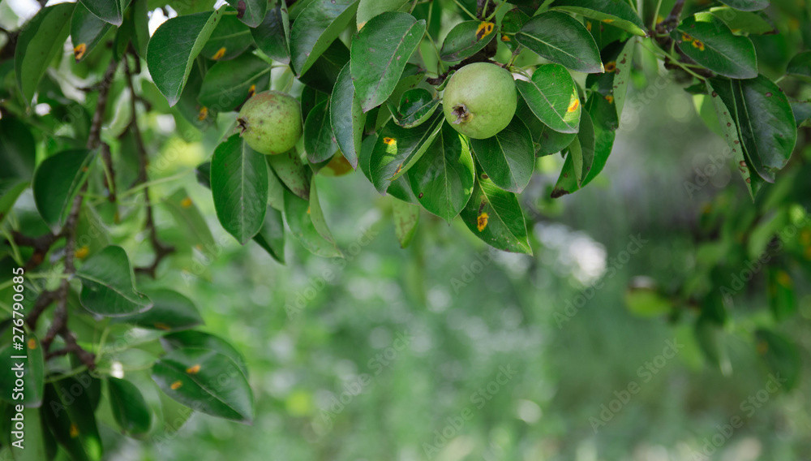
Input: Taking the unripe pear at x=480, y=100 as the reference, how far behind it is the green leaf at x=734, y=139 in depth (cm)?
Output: 6.1 centimeters.
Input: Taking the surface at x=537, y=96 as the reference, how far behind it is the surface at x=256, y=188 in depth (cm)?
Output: 6.4 centimeters.
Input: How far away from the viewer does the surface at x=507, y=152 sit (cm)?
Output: 37.8 centimeters.
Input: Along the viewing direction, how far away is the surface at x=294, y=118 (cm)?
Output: 41.5 centimeters.
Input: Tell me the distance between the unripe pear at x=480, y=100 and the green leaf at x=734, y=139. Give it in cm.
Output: 16.6 centimeters.
